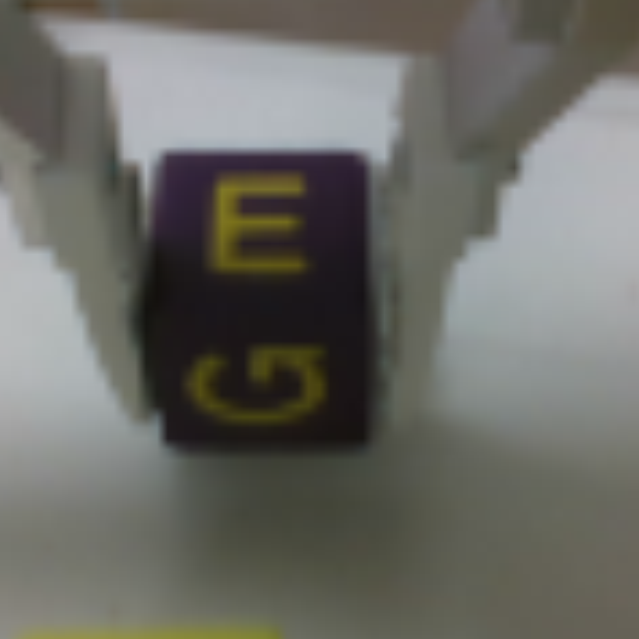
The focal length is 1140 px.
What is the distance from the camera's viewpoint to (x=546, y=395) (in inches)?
7.00

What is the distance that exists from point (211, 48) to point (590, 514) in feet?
0.45

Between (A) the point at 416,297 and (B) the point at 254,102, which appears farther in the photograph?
(B) the point at 254,102

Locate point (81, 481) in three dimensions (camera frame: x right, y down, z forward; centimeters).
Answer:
(-3.6, 2.5, 17.0)

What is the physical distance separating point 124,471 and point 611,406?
2.96 inches

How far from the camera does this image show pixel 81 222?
151 mm

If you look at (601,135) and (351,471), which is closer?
(351,471)

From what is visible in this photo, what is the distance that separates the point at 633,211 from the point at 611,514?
2.63 inches

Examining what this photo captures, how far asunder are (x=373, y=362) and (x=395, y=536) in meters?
0.03

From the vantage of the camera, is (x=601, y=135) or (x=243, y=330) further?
(x=601, y=135)

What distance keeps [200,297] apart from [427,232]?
0.119 feet

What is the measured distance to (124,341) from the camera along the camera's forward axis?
0.562 ft

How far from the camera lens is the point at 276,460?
172 mm

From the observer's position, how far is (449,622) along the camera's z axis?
0.497 ft

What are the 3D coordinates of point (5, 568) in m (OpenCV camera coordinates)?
(-0.045, 0.035, 0.160)

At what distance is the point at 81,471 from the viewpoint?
0.563 ft

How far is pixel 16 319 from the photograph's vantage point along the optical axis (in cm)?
19.5

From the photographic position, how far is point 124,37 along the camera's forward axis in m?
0.26

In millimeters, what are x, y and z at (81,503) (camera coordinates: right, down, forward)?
(-35, 27, 168)

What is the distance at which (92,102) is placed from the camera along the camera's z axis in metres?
0.15

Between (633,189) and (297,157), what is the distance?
6.6 centimetres
